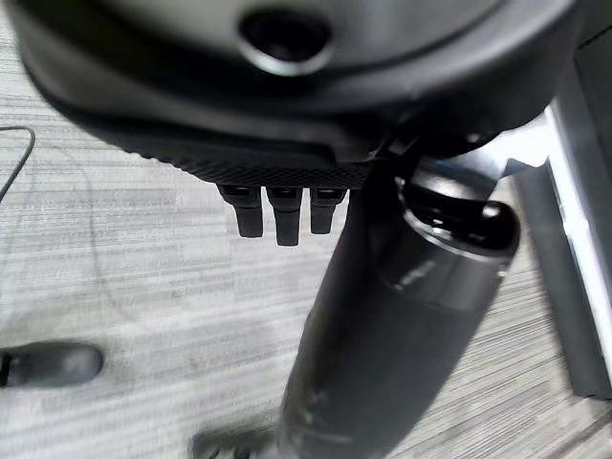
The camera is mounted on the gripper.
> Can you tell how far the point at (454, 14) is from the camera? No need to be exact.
38 millimetres
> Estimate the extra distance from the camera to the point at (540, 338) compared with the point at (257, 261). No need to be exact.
280 millimetres
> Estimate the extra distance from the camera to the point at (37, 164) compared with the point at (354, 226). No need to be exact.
415 millimetres
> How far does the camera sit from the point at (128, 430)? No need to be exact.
459 millimetres
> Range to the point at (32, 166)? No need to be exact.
477 millimetres
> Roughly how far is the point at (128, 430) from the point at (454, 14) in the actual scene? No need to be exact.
619 millimetres
